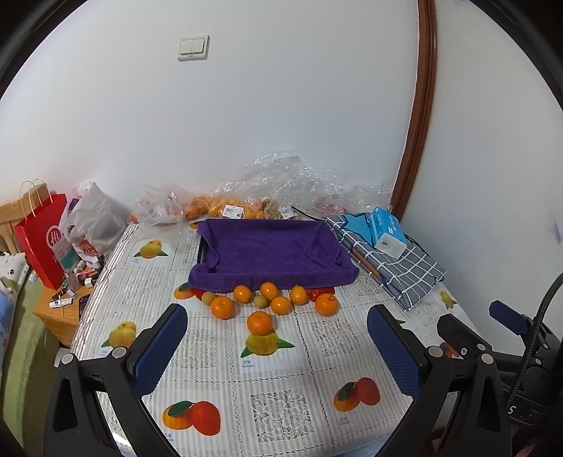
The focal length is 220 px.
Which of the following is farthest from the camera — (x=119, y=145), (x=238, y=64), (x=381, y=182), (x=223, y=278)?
(x=381, y=182)

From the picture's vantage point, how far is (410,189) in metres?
0.718

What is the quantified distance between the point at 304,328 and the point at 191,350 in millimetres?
193

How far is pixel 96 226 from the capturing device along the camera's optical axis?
1.566ft

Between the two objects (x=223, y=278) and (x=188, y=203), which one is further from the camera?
(x=188, y=203)

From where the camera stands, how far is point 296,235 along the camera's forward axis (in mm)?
572

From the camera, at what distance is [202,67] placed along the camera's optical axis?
0.435 metres

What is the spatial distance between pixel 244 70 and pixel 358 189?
0.562m

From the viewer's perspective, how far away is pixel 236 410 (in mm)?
223

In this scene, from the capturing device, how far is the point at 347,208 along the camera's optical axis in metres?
0.693

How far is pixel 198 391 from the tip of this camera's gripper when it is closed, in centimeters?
22.8

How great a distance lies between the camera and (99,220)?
0.481 metres

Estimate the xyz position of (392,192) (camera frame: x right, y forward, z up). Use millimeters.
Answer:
(477, 779, 212)

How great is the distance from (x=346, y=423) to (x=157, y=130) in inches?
31.95

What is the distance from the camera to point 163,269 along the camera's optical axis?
42.2 cm

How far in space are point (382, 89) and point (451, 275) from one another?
2.241 ft

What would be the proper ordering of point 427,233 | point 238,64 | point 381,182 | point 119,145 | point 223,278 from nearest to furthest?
point 223,278 → point 238,64 → point 119,145 → point 427,233 → point 381,182

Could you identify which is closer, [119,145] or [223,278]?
[223,278]

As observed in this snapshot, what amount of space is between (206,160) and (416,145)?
2.464 feet

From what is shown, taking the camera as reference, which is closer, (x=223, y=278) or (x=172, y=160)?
(x=223, y=278)

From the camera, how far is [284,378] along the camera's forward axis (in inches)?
10.77

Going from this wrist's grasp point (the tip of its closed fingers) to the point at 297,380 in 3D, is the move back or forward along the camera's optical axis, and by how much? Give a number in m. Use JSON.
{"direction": "forward", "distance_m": 0.141}

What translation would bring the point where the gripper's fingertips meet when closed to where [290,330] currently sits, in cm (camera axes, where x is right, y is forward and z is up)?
(2.3, 21.8, -11.3)

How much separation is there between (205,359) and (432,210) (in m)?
0.816

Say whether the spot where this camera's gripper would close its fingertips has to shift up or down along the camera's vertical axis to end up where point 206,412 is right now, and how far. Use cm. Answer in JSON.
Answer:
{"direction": "down", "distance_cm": 19.0}

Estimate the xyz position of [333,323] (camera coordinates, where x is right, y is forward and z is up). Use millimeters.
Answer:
(104, 369, -145)

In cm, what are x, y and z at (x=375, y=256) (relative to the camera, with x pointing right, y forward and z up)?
(23.5, 47.5, -2.8)
